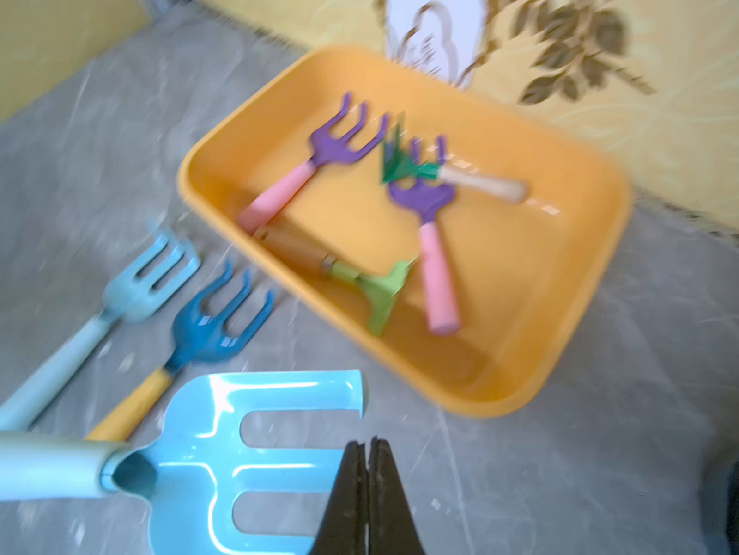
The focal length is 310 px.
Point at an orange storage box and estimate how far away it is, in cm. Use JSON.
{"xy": [528, 255], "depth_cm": 31.2}
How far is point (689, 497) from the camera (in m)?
0.22
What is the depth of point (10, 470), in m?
0.12
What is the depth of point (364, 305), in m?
0.30
